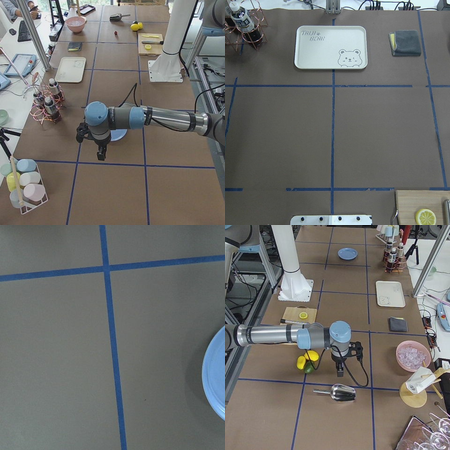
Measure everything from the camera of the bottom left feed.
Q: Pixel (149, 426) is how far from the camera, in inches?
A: 15.2 inches
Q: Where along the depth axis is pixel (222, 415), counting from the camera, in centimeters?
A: 36.6 centimeters
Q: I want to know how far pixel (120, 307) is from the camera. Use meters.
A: 0.368 meters
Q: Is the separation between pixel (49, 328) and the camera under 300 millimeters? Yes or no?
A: no
